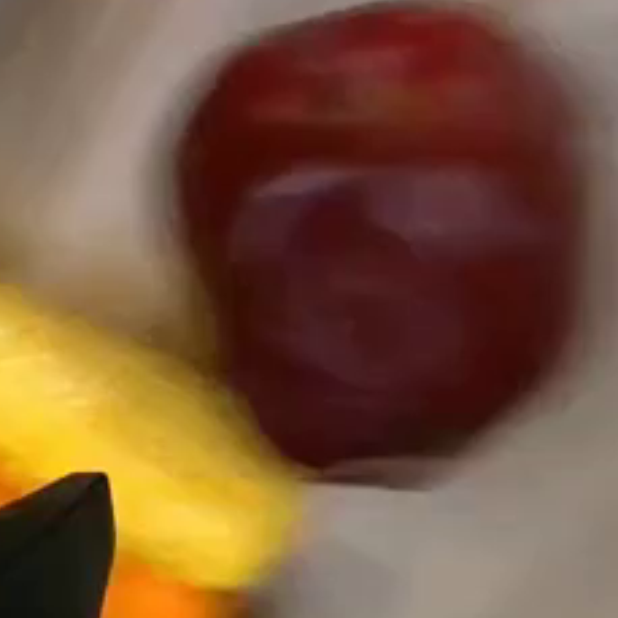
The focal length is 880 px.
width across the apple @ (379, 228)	0.062 metres
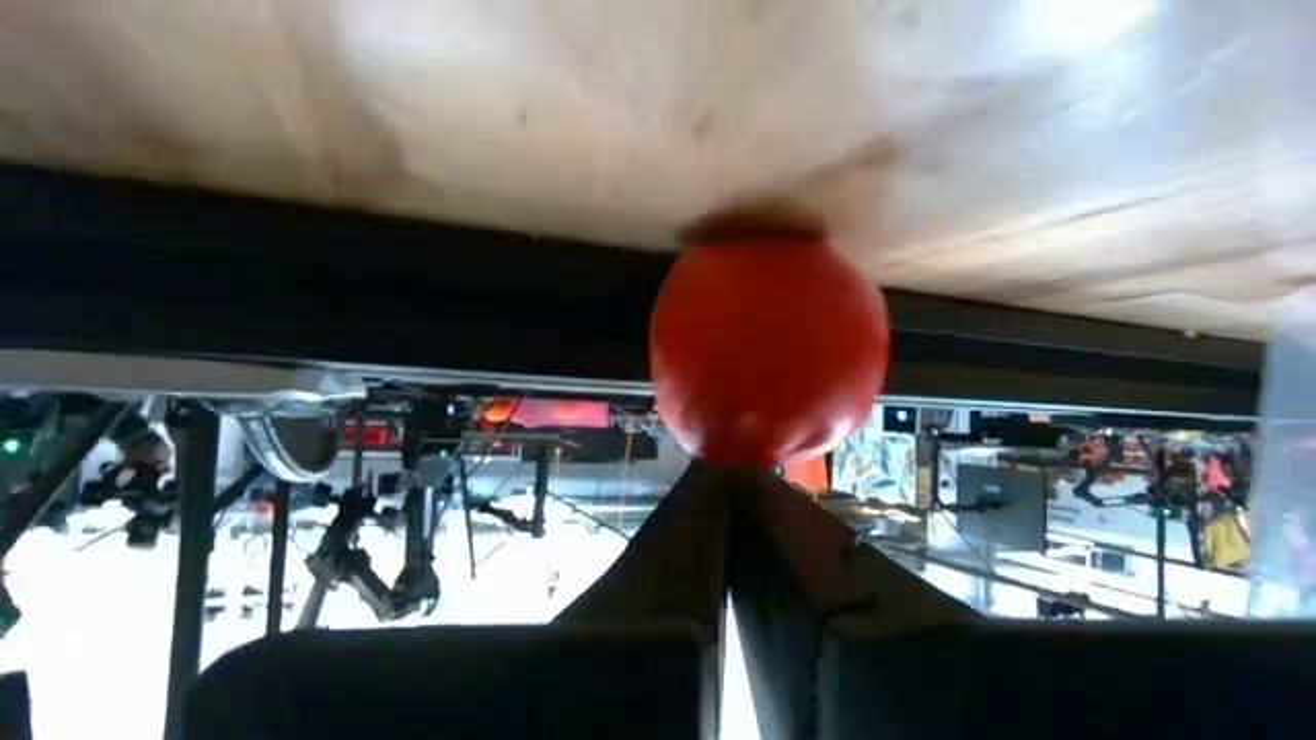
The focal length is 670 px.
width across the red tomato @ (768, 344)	0.032 metres
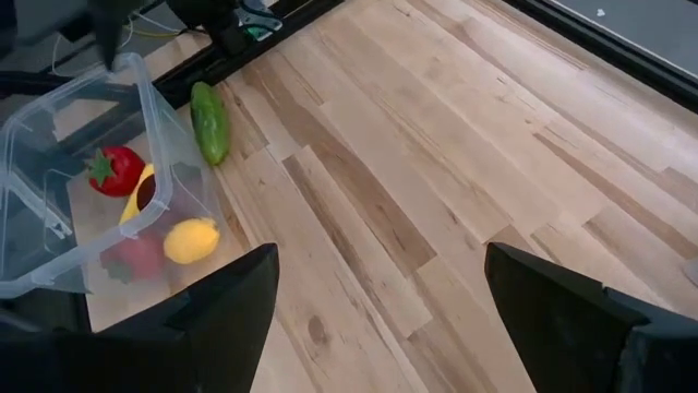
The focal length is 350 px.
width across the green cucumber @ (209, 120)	0.049 metres
